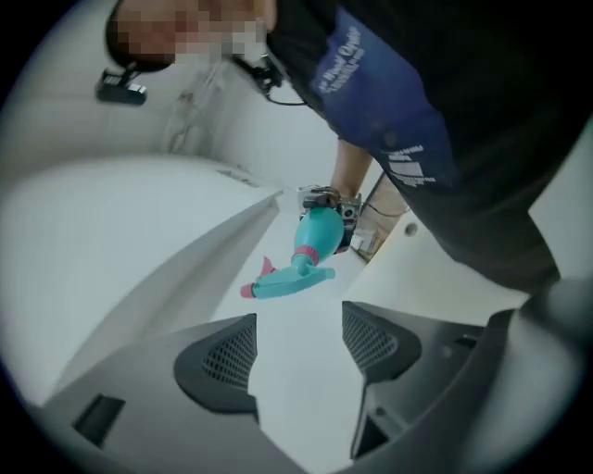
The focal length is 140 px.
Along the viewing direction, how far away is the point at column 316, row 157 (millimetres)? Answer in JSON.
{"value_mm": 2079}

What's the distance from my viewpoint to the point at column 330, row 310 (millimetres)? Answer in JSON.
{"value_mm": 625}

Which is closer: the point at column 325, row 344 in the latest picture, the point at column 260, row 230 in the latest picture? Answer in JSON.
{"value": "point at column 325, row 344 in the latest picture"}

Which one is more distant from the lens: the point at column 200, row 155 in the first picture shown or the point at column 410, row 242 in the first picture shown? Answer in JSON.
{"value": "point at column 200, row 155 in the first picture shown"}

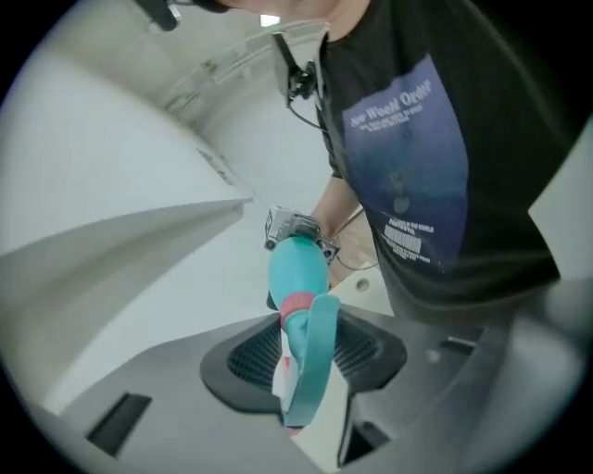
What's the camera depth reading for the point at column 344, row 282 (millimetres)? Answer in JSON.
{"value_mm": 623}

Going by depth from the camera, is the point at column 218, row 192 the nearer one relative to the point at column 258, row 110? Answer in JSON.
{"value": true}

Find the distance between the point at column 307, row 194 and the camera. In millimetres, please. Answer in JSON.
{"value_mm": 2301}

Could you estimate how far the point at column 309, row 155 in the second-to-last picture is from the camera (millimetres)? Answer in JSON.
{"value_mm": 2070}

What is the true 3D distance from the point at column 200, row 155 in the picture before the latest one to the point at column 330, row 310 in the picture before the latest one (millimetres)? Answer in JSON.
{"value_mm": 3034}

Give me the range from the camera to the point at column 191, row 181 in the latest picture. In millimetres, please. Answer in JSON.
{"value_mm": 633}

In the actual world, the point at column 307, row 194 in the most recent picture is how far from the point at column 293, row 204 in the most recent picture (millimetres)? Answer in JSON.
{"value_mm": 284}

